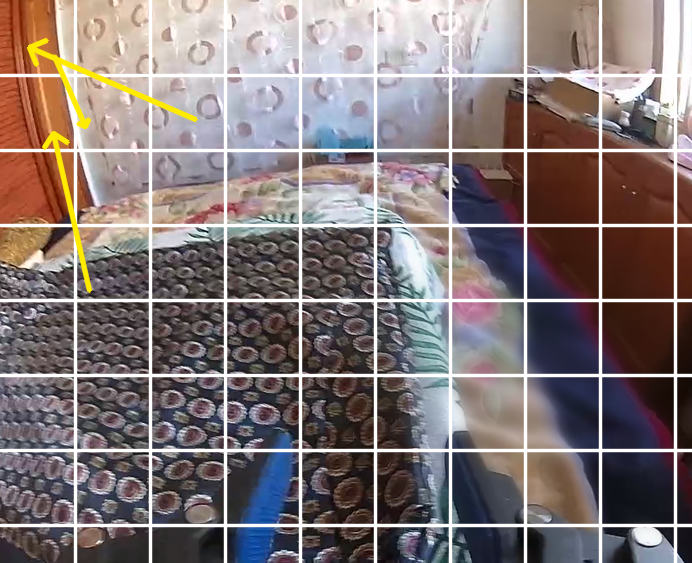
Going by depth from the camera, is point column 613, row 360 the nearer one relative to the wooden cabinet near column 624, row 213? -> yes
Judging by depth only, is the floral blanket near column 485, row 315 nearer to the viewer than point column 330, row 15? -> yes
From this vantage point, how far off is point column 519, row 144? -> 176 centimetres
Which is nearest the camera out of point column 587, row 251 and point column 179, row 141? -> point column 587, row 251
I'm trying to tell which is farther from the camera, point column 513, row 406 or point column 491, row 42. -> point column 491, row 42
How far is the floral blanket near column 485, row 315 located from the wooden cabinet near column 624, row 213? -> 81 centimetres
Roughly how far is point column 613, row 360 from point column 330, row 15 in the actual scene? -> 186 centimetres
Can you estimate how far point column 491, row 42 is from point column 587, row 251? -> 118 centimetres
